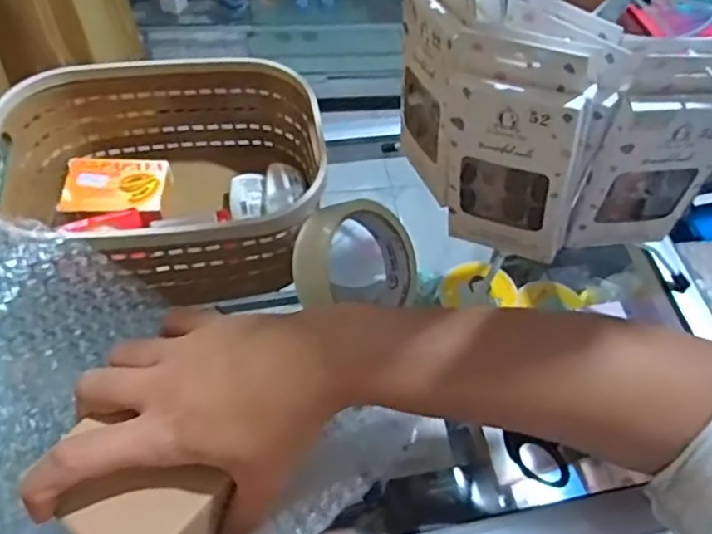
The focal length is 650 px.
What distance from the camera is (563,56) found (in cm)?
30.4

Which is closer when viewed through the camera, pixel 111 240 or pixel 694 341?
pixel 694 341

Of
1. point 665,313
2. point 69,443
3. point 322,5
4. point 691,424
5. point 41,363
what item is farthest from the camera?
point 322,5

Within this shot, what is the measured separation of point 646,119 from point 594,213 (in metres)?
0.075

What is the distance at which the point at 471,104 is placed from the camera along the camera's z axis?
336 mm

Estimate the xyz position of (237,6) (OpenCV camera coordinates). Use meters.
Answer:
(-0.329, -0.730, 1.820)

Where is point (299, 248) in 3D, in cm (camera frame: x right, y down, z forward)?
(-3.6, -1.2, 42.4)

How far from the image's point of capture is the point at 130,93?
1.638ft

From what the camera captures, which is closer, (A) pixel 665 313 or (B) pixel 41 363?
(B) pixel 41 363

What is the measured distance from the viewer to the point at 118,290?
0.411 m

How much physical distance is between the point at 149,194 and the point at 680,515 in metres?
0.415

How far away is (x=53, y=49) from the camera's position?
1210 mm

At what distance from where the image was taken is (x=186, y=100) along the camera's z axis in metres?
0.510

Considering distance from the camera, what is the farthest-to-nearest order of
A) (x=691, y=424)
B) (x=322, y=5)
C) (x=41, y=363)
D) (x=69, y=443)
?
(x=322, y=5) → (x=41, y=363) → (x=691, y=424) → (x=69, y=443)

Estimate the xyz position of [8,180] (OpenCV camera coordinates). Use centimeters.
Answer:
(-25.0, -6.3, 48.2)

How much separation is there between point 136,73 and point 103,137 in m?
0.068

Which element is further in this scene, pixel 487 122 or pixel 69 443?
pixel 487 122

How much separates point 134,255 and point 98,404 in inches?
4.34

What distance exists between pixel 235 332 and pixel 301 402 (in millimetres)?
54

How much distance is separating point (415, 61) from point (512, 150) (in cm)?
9.0

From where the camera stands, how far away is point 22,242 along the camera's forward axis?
37.5cm

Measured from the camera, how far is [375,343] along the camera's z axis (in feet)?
0.995

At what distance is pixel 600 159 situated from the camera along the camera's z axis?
0.354 metres
